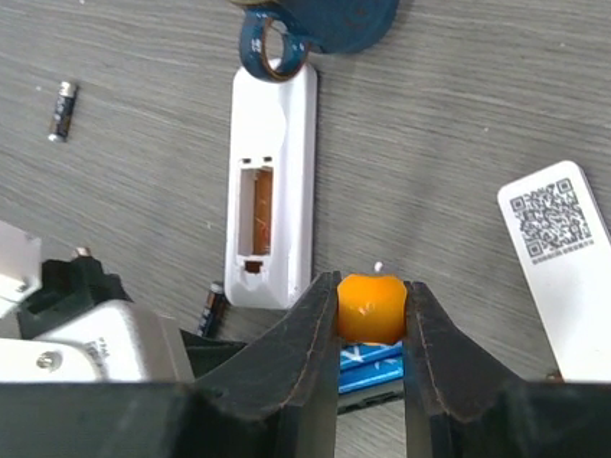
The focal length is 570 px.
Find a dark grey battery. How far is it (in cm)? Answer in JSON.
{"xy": [61, 120], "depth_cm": 39.3}
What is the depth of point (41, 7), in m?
0.424
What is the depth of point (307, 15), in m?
0.239
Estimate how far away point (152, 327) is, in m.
0.149
